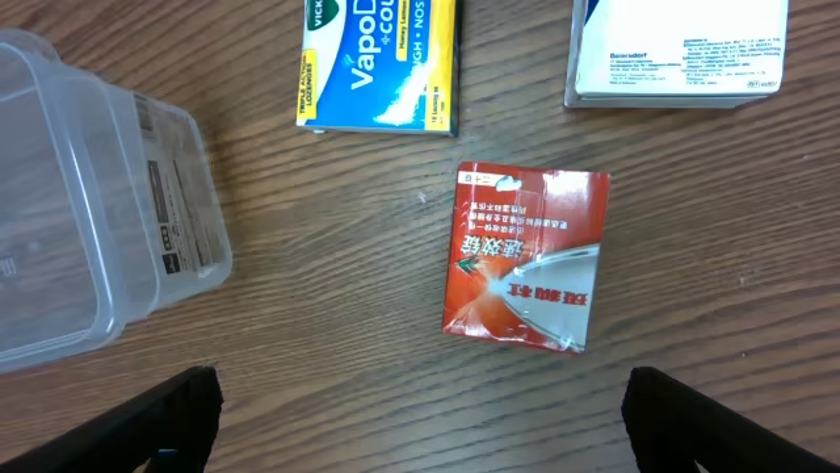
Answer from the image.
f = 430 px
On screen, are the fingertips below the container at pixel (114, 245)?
yes
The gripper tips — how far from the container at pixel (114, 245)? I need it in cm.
14.4 cm
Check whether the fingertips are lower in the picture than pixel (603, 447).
no
